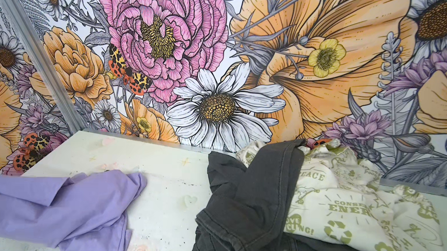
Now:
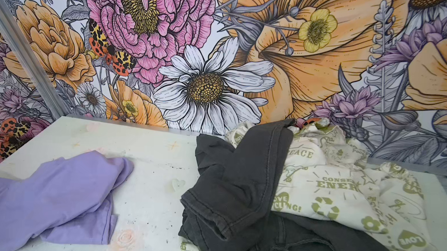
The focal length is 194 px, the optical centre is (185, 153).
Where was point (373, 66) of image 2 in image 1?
[383, 91]
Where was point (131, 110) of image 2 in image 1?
[145, 126]
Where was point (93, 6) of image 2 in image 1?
[114, 33]
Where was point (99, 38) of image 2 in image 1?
[118, 61]
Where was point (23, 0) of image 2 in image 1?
[50, 27]
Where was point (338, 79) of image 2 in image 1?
[348, 103]
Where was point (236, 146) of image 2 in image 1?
[247, 165]
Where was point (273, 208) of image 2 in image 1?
[285, 229]
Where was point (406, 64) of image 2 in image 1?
[416, 90]
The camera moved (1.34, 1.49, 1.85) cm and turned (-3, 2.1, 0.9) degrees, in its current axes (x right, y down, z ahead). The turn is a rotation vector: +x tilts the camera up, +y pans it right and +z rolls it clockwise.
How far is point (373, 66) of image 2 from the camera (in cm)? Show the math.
In image 1: (383, 91)
Lens distortion: small, but non-square pixels can throw off triangulation
Depth ≈ 36.2 cm
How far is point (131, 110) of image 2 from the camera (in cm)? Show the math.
In image 1: (145, 126)
Lens distortion: small
With the camera's turn undone = (145, 126) rotated by (3, -2.1, -0.9) degrees = (137, 116)
Parallax in x = 137 − 131 = 6 px, too small to triangulate
Depth ≈ 68.1 cm
